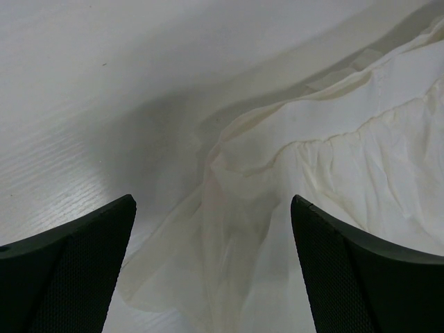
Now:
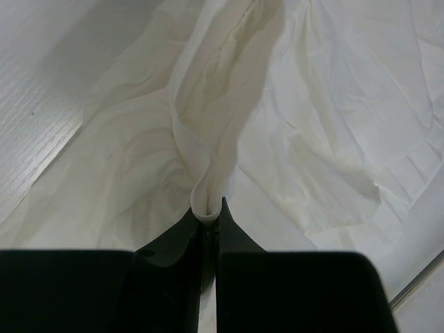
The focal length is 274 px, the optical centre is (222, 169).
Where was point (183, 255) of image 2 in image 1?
on the gripper
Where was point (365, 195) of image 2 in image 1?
out of view
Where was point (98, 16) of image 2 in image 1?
[286, 60]
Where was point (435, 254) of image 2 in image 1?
out of view
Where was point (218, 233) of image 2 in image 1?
on the gripper
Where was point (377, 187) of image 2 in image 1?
out of view
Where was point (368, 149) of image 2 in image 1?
out of view
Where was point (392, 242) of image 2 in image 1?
out of view
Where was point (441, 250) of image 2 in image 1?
out of view
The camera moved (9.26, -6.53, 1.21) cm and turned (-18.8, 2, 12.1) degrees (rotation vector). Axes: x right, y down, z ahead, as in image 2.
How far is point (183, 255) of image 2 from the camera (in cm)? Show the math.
In image 1: it moves with the camera, so can't triangulate
Depth by eye ≈ 7.0 cm
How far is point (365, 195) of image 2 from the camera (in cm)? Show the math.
In image 1: out of view, so can't triangulate
Depth by eye ≈ 27.1 cm
